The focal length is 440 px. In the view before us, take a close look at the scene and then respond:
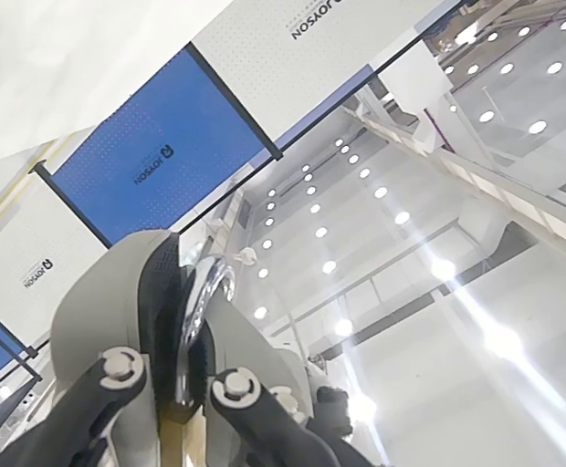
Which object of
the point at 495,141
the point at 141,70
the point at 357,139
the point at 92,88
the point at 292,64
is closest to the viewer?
the point at 92,88

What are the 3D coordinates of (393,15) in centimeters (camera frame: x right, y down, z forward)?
(66.3, -132.8, 296.6)

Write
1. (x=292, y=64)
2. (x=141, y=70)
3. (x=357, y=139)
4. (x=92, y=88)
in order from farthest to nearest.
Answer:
(x=357, y=139) → (x=292, y=64) → (x=141, y=70) → (x=92, y=88)

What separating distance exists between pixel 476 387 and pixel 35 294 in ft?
24.16

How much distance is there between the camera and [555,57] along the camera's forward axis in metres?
9.78

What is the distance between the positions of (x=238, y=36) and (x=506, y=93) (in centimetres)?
864.9

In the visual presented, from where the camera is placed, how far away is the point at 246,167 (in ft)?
10.99

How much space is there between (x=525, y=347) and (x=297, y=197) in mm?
5767

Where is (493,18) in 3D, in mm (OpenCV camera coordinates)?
(4408, -4542, 10558)

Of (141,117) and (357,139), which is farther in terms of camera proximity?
(357,139)

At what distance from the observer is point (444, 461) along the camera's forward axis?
7.61m

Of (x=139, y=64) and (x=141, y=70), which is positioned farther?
(x=141, y=70)

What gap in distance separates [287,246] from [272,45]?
779.9 cm

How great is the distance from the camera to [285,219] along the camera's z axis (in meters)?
11.12

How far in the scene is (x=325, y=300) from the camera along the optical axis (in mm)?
9712

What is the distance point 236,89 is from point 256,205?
8.33 m

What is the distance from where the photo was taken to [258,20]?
2.98m

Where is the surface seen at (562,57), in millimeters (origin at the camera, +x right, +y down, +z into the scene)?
(5339, -3362, 9679)

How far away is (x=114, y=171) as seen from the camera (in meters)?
3.40

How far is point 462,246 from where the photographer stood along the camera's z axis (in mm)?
9383

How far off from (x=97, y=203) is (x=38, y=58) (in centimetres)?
350.9

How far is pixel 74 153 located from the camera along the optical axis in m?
3.37
